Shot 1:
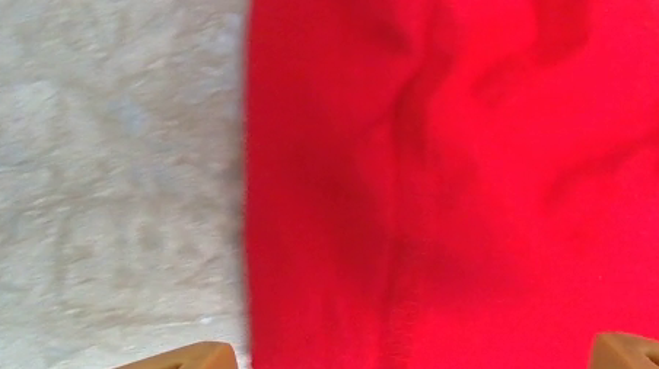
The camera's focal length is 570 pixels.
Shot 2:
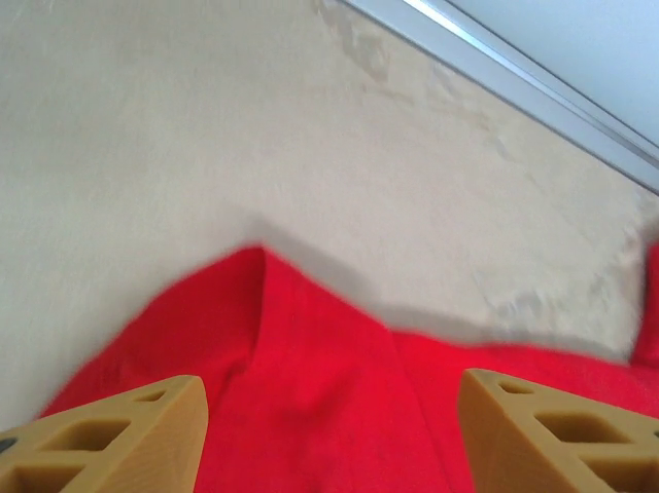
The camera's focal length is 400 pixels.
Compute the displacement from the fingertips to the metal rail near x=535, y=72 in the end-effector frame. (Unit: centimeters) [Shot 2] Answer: I'd say 14.8 cm to the right, 5.8 cm up and 24.0 cm forward.
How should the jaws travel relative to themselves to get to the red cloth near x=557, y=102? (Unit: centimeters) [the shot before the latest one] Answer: Move the gripper 4.3 cm to the right, 1.3 cm up and 8.7 cm forward.
